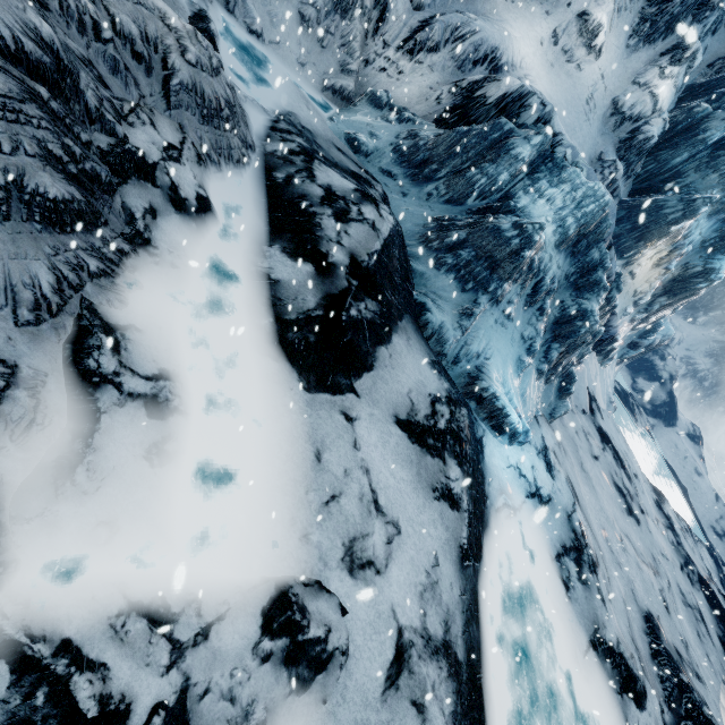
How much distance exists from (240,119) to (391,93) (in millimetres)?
8009

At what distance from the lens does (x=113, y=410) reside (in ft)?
12.1

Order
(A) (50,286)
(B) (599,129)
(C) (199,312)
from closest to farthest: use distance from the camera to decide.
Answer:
(A) (50,286) → (C) (199,312) → (B) (599,129)

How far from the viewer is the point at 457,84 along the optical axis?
12.8 metres

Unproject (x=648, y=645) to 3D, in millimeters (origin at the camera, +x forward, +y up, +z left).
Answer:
(11516, -8979, -9087)

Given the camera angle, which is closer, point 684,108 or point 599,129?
point 599,129

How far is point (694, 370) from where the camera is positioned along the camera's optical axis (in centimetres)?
7750

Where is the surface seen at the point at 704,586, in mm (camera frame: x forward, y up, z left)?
(19328, -11929, -18211)

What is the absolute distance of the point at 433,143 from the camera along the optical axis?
11859mm

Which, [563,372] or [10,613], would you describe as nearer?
[10,613]

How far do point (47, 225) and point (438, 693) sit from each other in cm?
706

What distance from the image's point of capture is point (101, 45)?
4984 millimetres

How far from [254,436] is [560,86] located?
22385 millimetres

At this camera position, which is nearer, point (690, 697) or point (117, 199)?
point (117, 199)

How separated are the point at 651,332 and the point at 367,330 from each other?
29.5 meters

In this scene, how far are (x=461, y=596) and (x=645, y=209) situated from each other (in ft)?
80.3

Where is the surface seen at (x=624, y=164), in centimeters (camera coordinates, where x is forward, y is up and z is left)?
(2052, 1119, -1484)

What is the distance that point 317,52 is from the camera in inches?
463

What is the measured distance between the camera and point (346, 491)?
5234mm

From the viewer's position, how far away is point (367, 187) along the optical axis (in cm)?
973

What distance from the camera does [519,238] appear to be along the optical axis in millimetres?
10188

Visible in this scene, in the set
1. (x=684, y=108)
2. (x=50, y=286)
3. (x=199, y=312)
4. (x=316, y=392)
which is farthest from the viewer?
(x=684, y=108)

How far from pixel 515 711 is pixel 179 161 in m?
10.8
